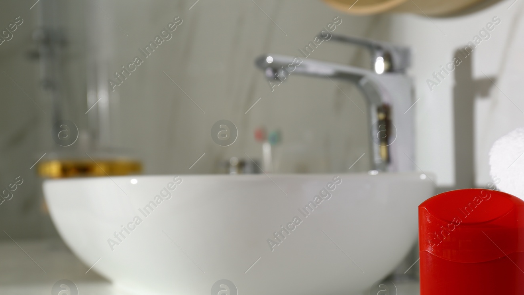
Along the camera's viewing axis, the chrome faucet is nine hundred forty-nine millimetres out.
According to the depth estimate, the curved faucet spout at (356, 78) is nine hundred forty-five millimetres from the camera.
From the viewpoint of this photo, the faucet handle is nine hundred fifty-seven millimetres away.
